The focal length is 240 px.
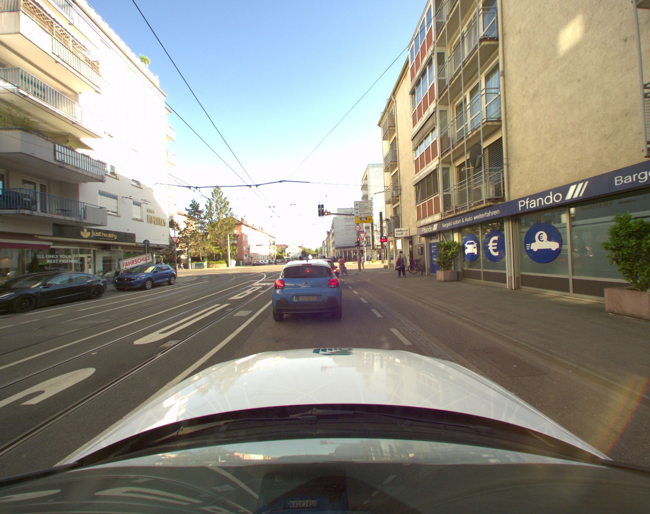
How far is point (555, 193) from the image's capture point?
619 centimetres

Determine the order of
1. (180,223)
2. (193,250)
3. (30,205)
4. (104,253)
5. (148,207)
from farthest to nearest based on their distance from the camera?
(180,223) → (193,250) → (148,207) → (104,253) → (30,205)

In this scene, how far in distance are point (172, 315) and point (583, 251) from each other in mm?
11140

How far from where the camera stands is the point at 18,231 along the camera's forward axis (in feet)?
39.8

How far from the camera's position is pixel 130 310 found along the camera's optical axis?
7.82m

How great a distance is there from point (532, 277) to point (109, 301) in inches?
652

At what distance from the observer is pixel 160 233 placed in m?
23.0

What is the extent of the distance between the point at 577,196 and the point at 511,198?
8.48 ft

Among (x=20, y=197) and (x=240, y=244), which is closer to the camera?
(x=20, y=197)

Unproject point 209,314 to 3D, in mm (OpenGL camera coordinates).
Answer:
(-3393, -1640, -6862)

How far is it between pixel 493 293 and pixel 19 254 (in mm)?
22061

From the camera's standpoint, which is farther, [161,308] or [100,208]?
[100,208]

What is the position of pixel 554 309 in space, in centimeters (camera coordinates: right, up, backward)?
(499, -117, -539)

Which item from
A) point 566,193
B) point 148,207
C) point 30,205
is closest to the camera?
point 566,193

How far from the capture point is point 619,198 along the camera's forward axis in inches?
244

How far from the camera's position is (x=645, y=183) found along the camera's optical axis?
14.7ft

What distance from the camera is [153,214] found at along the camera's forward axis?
22033 millimetres

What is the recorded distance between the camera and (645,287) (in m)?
4.71

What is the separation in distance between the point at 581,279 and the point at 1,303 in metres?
18.2

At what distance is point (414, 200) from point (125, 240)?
2133cm

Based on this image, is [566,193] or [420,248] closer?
[566,193]

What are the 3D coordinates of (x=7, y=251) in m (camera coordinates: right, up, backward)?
(-16.25, 0.20, -12.27)

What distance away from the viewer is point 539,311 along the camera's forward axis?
17.6 ft
